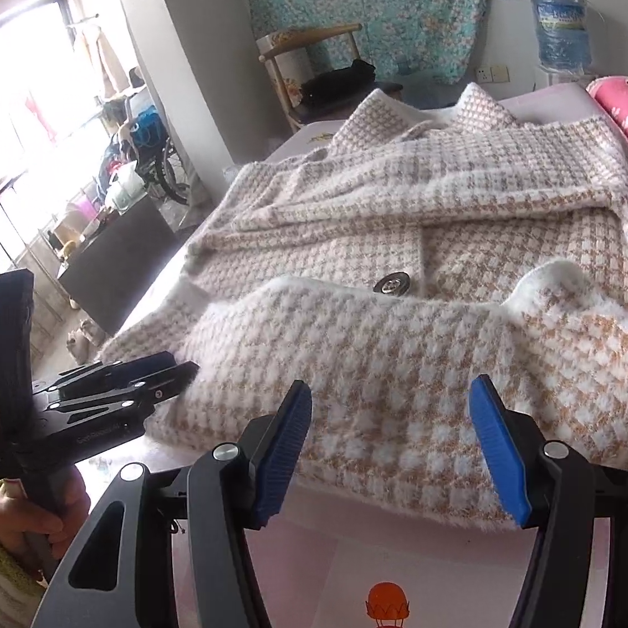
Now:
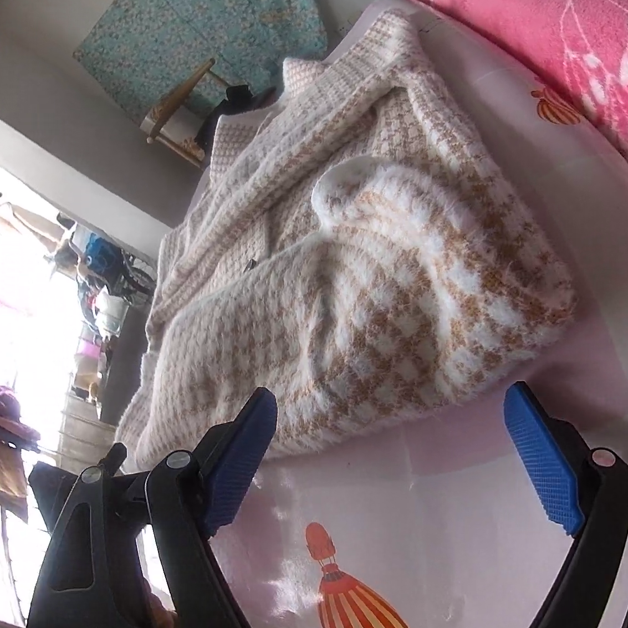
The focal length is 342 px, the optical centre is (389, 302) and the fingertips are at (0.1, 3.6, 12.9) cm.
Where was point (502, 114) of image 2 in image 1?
out of view
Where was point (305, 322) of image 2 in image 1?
[506, 396]
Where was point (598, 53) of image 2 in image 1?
out of view
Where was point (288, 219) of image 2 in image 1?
[451, 255]
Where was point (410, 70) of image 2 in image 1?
out of view
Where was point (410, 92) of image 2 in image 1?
out of view
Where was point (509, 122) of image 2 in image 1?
out of view
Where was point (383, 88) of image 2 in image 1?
[602, 204]
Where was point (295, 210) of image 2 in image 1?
[464, 251]
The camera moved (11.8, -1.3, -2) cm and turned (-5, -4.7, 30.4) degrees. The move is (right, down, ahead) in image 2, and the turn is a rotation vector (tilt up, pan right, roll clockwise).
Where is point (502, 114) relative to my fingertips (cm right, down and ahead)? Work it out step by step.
Same point in image 1: out of view, so can't triangulate
Depth ≈ 15.9 cm
Right of the camera ≈ 6.2 cm
Down from the camera ≈ -10.3 cm
From the fingertips = (right, down, depth) − fingertips = (6.2, -10.3, 15.9) − (0.1, 3.6, 12.9) = (6.1, -13.9, 3.0) cm
Would the fingertips close on that exact spot? no
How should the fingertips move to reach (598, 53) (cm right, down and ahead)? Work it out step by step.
Same point in image 1: out of view, so can't triangulate
Depth ≈ 12.6 cm
Right of the camera ≈ 11.8 cm
Down from the camera ≈ -14.0 cm
From the fingertips = (right, down, depth) − fingertips = (11.8, -14.0, 12.6) − (0.1, 3.6, 12.9) = (11.7, -17.6, -0.3) cm
Would the fingertips close on that exact spot? no
